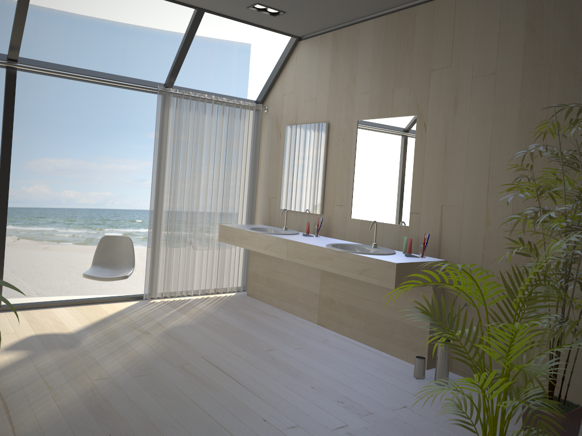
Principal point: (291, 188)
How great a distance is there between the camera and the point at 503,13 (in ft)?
11.0

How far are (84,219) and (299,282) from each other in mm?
11136

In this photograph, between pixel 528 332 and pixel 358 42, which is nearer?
pixel 528 332

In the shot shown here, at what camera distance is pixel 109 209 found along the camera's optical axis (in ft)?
47.5

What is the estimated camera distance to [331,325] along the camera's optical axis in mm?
4369

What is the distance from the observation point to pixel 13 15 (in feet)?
43.1

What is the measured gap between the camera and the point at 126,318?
4304mm

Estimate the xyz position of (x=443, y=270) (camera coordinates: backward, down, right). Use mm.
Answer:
(-3608, 594, 1090)

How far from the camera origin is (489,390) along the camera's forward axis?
1.91 m

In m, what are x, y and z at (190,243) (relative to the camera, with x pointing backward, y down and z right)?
(-5.11, 0.57, -1.02)

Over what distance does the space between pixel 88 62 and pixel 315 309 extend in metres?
12.1

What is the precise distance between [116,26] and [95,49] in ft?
2.96

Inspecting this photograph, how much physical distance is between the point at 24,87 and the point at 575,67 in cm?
1372

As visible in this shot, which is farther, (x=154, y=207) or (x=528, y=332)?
(x=154, y=207)

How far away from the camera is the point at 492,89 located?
3402 mm

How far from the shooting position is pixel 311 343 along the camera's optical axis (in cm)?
396

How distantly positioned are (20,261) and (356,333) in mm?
12207

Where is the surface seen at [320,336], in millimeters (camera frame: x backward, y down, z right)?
(-4158, 1234, 242)

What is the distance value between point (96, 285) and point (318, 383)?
12694mm

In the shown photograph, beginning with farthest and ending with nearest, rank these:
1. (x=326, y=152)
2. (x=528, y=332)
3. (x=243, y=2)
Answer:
(x=326, y=152) → (x=243, y=2) → (x=528, y=332)

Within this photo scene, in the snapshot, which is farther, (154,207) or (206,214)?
(206,214)

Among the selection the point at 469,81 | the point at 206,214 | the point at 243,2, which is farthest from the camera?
the point at 206,214

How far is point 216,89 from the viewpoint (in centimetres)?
1543
